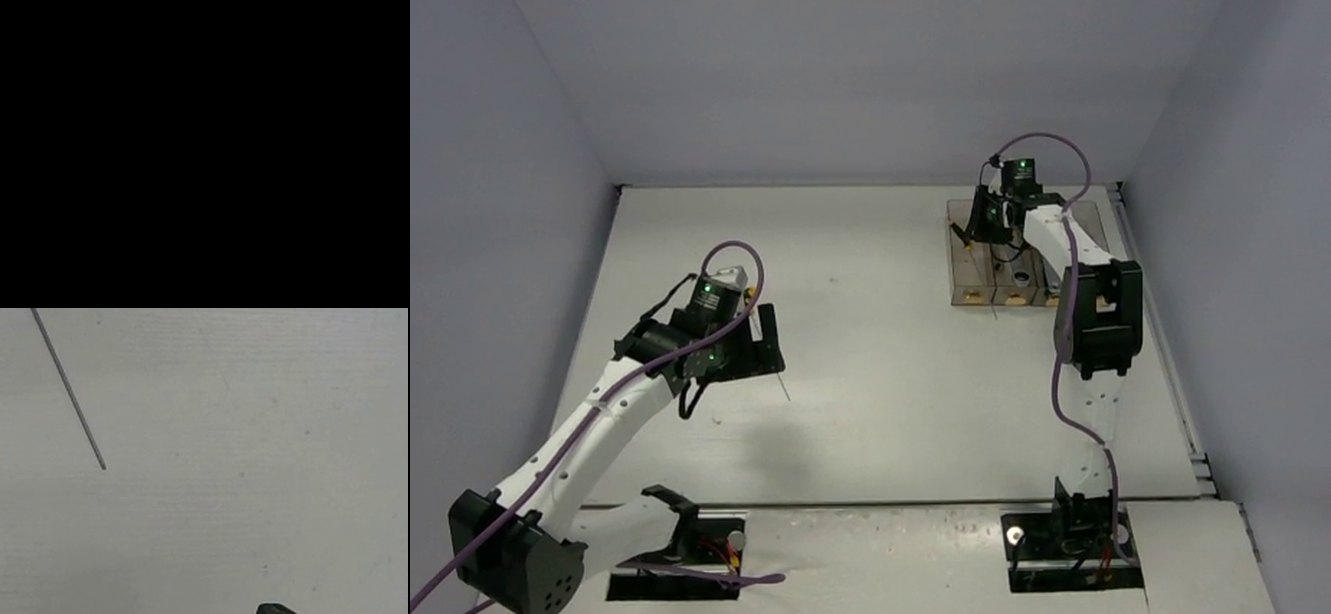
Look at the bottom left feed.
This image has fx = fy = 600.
If I'm looking through this camera, how far away is pixel <272, 416>? (in cm)
=> 30.4 cm, roughly.
If I'm looking through this camera, how far away is the thin metal rod at <41, 329>? (in cm)
=> 25.5 cm, roughly.
If I'm looking through this camera, how far away is pixel <197, 352>? (in cm)
=> 28.3 cm, roughly.
If I'm looking through this camera, how far away is pixel <211, 354>? (in cm)
=> 28.6 cm, roughly.
If I'm looking through this camera, how far away is pixel <320, 605>? (in cm)
=> 34.0 cm, roughly.
If I'm looking through this camera, how far away is pixel <88, 486>? (in cm)
=> 27.6 cm, roughly.
Estimate the distance from the camera to pixel <299, 419>. (in cm)
=> Roughly 31.0 cm.
From this vantage point, how far off is pixel <273, 522>? (in cm)
=> It's 31.7 cm away.
